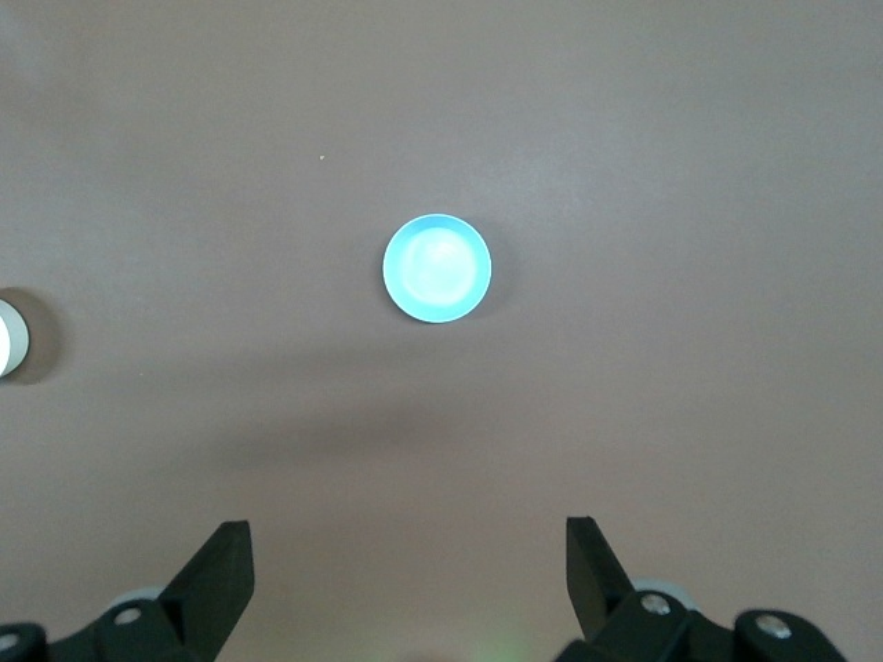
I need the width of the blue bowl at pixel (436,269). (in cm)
~12.4 cm

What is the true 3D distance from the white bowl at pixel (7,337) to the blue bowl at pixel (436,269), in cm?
~49.4 cm

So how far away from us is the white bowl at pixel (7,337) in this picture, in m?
~0.601 m

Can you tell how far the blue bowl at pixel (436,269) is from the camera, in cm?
~62.3 cm

